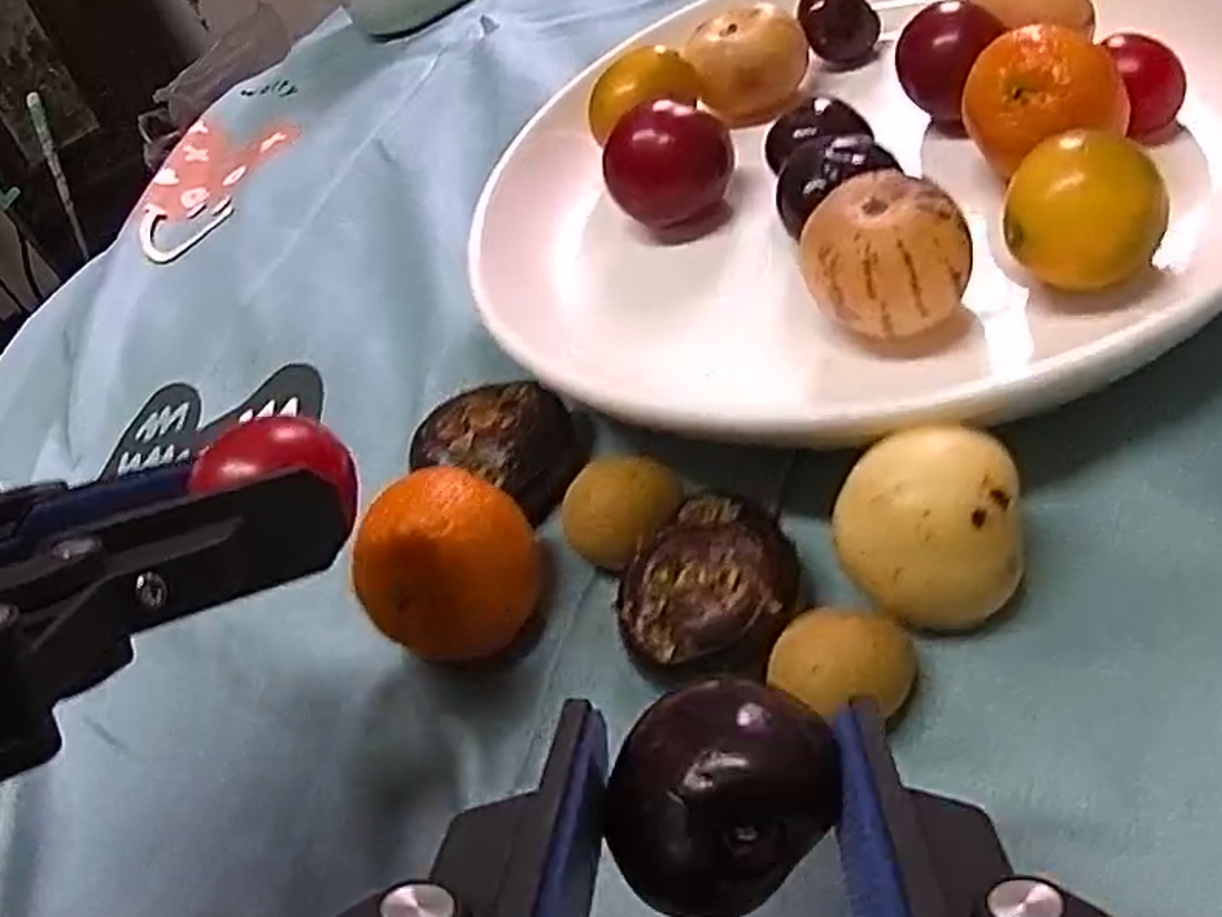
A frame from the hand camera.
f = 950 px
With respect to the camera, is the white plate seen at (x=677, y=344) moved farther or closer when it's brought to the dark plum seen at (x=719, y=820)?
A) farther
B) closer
B
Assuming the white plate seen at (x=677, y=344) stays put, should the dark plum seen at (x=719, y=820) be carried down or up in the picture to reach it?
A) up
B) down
A
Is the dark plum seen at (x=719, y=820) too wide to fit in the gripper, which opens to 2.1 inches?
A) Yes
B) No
B
